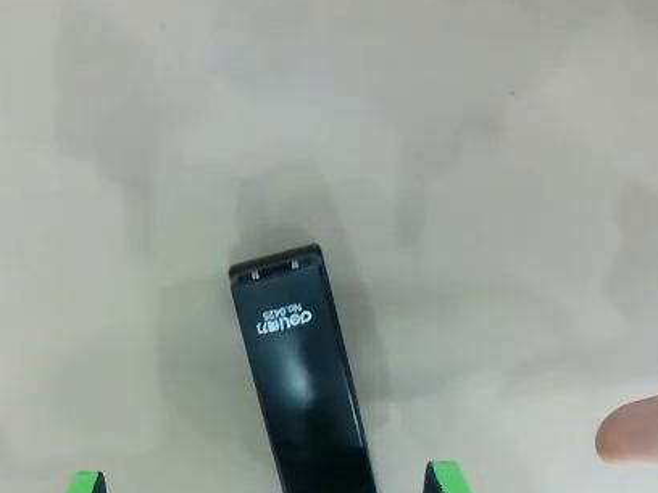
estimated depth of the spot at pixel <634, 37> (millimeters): 202
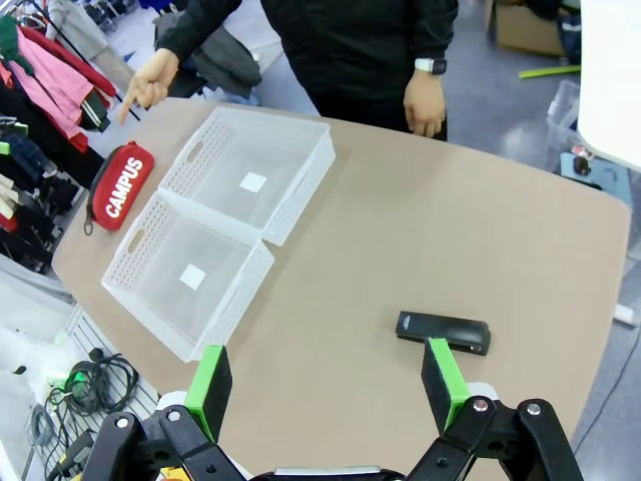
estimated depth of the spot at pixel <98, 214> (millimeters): 719
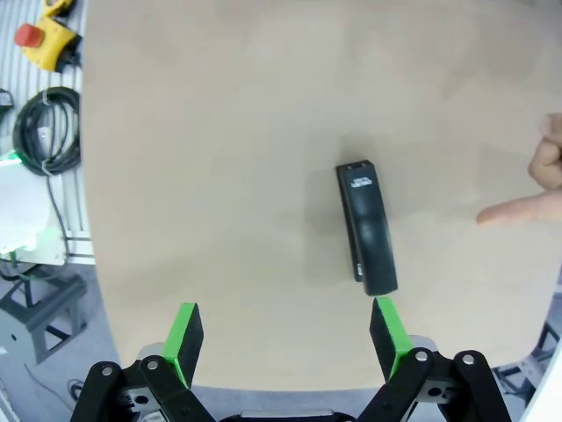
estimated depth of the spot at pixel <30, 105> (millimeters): 388
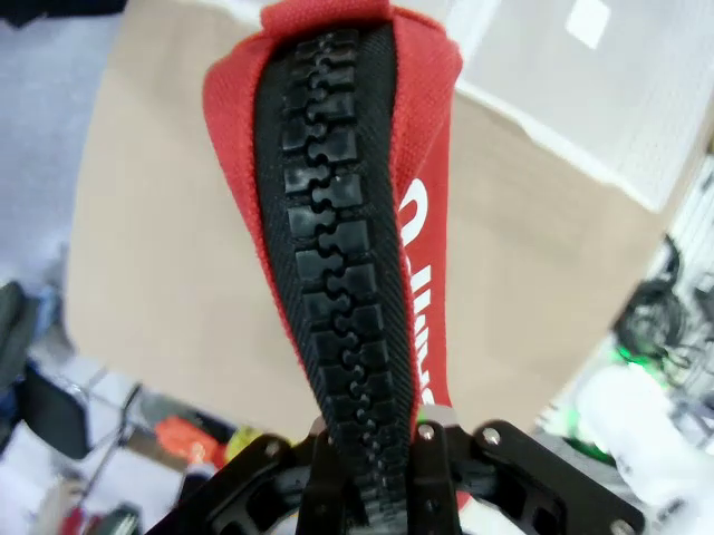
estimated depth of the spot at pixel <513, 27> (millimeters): 281
